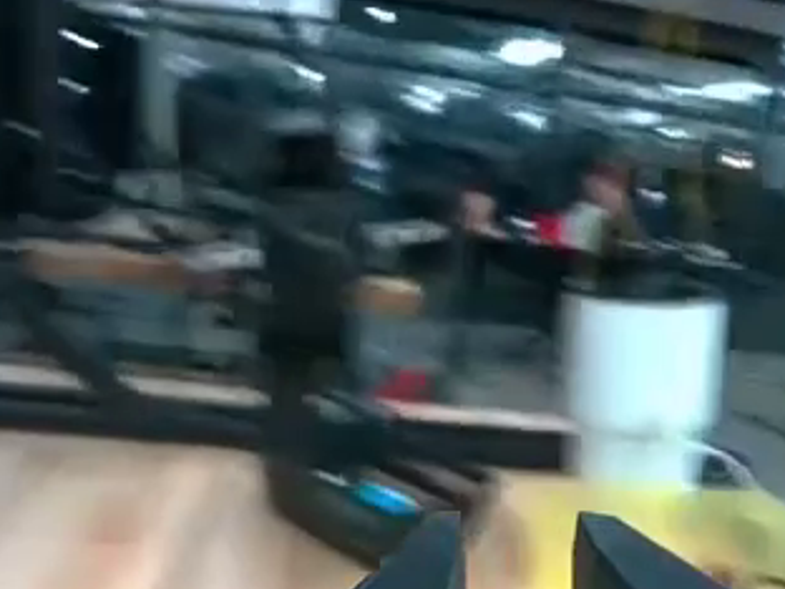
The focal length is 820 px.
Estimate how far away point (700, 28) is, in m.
4.181
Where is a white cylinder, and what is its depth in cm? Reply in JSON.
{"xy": [647, 346], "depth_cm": 54.8}
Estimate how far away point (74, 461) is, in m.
0.641
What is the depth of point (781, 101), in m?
4.290
